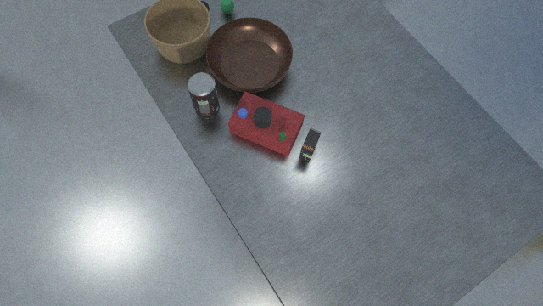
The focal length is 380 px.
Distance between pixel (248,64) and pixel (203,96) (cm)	22.3
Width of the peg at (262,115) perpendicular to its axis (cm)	4.5
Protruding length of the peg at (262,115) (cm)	3.0
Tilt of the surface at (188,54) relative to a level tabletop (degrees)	81
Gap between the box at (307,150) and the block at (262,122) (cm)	2.6
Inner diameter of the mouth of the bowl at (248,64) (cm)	22.9
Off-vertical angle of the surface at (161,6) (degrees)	4
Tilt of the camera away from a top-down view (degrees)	23
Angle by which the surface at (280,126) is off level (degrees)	1
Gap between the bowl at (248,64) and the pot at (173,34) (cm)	0.8
